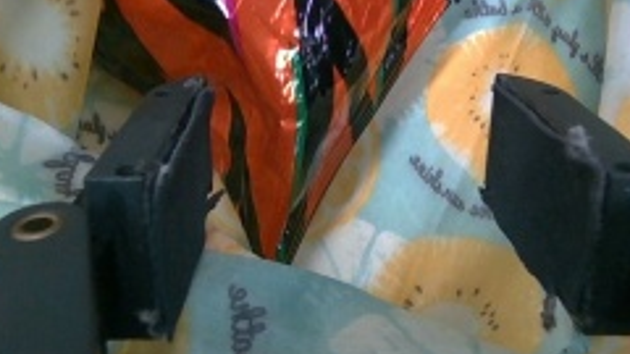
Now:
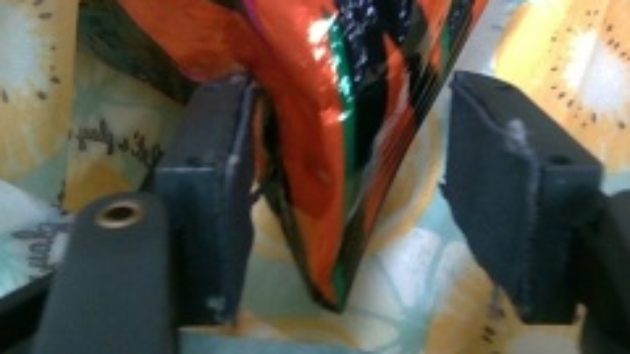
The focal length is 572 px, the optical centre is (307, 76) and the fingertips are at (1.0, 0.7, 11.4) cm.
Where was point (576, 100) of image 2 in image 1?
[486, 123]
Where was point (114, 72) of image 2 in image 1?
[109, 76]
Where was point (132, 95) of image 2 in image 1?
[122, 95]
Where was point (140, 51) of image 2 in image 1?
[137, 62]
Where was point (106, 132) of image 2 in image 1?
[98, 124]
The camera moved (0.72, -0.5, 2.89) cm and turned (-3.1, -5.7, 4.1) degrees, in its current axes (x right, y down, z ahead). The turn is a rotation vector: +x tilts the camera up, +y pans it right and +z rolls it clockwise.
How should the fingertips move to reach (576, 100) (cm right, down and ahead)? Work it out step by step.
Same point in image 1: (486, 123)
Lens distortion: small
Without the rotation = (486, 123) rotated by (3.1, 5.7, -4.1) degrees = (552, 78)
Parallax in x = 552 - 576 = -24 px
Pixels from centre = 552 - 307 = 245 px
Depth = (focal length · move right - pixels from centre · move ahead) / parallax = (572 · 0.72 - 245 · 2.89) / (-24) = (411.84 - 708.05) / (-24) = -296.21 / (-24) = 12.3 cm
Right of the camera = (x - centre x) · depth / focal length = (576 - 307) · 12.3 / 572 = 5.8 cm
Down from the camera = (y - centre y) · depth / focal length = (100 - 76) · 12.3 / 572 = 0.5 cm
Offset = (right, down, depth) - fingertips = (5.8, 0.5, 12.3) - (1.0, 0.7, 11.4) = (4.8, -0.2, 0.9) cm
Between the fingers? maybe
